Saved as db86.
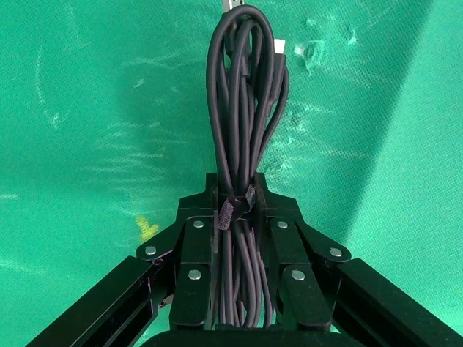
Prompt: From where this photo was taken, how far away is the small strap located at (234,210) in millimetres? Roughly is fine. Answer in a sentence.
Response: The small strap located at (234,210) appears at a camera distance of 147 millimetres.

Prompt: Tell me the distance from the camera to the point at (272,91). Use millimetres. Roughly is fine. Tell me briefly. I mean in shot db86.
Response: The depth of the point at (272,91) is 142 millimetres.

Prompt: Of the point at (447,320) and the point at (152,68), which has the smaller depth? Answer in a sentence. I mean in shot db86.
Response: The nearer to the camera, of the point at (447,320) and the point at (152,68), is the point at (152,68).

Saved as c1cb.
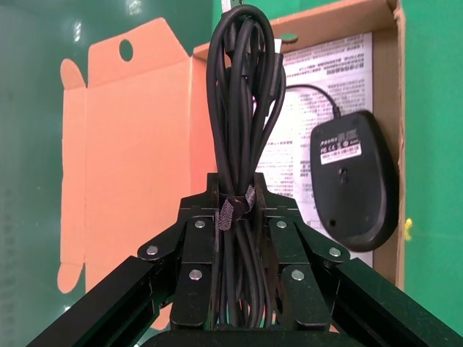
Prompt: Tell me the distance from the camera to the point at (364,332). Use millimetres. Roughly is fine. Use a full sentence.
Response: The distance between the camera and the point at (364,332) comes out to 96 millimetres.

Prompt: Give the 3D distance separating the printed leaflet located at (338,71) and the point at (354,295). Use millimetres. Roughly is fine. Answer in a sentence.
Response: From the printed leaflet located at (338,71) to the point at (354,295) it is 209 millimetres.

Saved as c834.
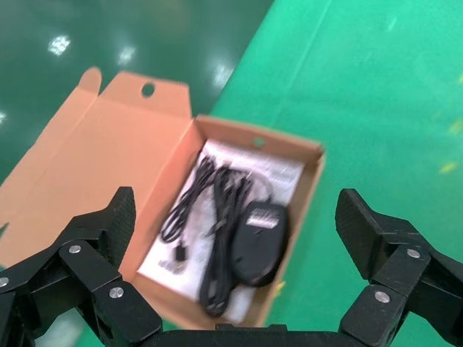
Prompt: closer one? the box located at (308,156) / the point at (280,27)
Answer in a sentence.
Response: Between the point at (280,27) and the box located at (308,156), the nearer to the camera turns out to be the box located at (308,156).

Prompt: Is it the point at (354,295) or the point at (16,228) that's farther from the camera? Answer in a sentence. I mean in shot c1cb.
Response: Of the point at (354,295) and the point at (16,228), the more distant from the viewpoint is the point at (16,228).

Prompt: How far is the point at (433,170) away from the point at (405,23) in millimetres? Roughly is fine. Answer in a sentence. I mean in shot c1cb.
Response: distance from the point at (433,170) to the point at (405,23) is roughly 107 millimetres

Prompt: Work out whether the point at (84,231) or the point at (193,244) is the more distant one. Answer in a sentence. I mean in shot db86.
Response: Of the two, the point at (84,231) and the point at (193,244), the farther is the point at (84,231).

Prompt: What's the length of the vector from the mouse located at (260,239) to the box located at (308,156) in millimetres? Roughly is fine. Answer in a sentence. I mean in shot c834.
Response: The vector from the mouse located at (260,239) to the box located at (308,156) has a length of 125 millimetres.

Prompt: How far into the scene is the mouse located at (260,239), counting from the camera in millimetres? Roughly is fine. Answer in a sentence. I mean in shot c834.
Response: In camera coordinates, the mouse located at (260,239) has a depth of 359 millimetres.

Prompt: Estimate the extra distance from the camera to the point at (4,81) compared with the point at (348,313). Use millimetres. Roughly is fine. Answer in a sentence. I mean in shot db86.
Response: The depth gap between the point at (348,313) and the farther point at (4,81) is 56 millimetres.

